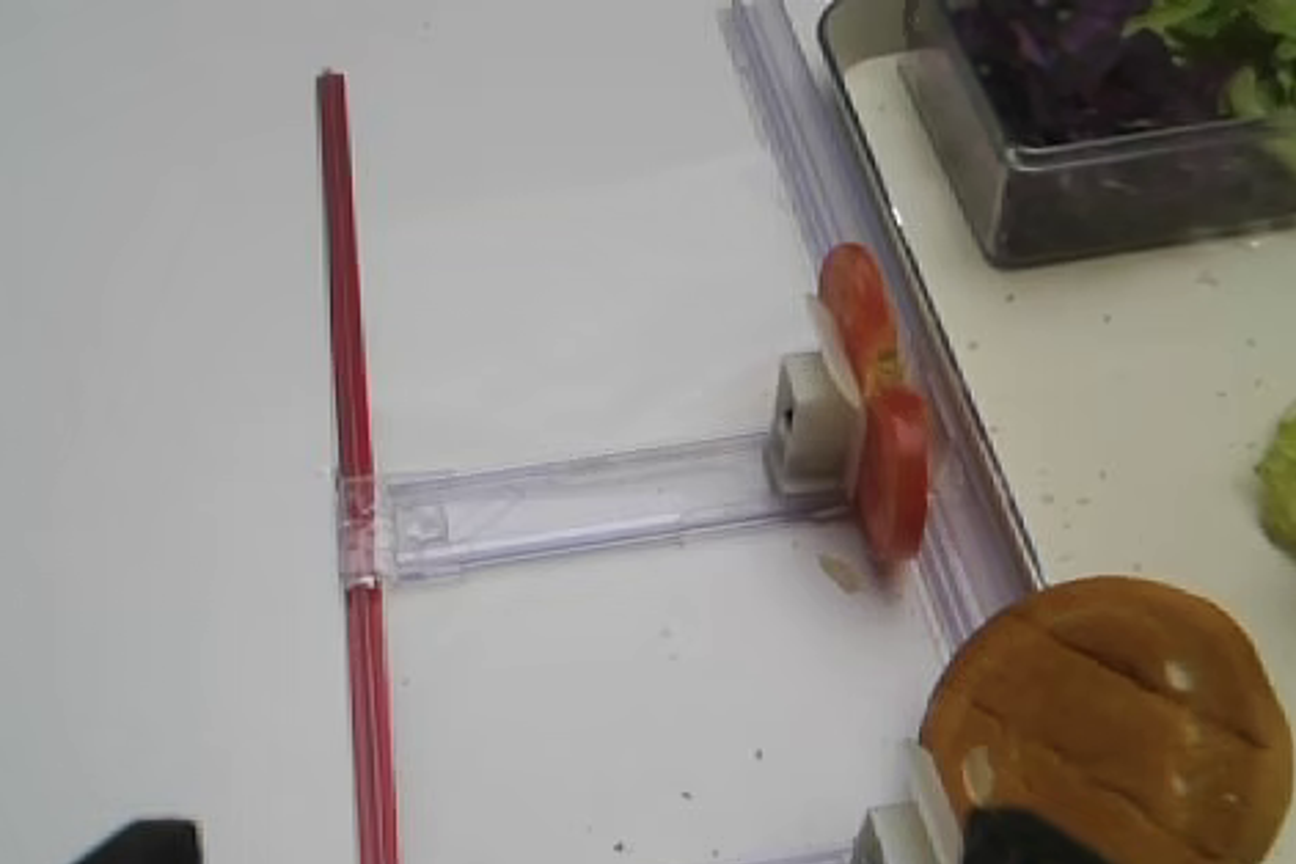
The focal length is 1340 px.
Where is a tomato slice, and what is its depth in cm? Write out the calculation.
Location: (890, 493)
Edge pixels: (885, 563), (898, 387)
Span in the image = √((898 − 885)² + (563 − 387)²) = 176 px
Actual span ≈ 4.7 cm
Depth = focal length × actual span ÷ span in the image = 1340 × 4.7 ÷ 176 = 35.8 cm
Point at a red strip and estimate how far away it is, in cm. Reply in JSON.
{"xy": [370, 689], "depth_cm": 37.9}
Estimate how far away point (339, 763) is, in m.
0.366
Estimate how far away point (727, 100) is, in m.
0.514
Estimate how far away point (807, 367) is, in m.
0.378
